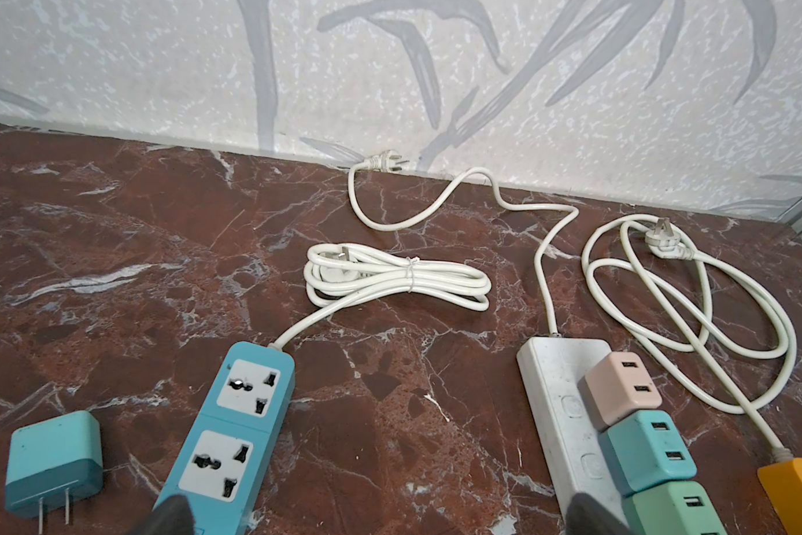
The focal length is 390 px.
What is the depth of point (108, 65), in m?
0.418
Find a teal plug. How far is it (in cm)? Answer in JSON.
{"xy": [55, 460], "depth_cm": 22.9}
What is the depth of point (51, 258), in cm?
33.6
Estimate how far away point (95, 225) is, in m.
0.363
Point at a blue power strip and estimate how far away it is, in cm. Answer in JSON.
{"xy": [217, 475], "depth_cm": 23.6}
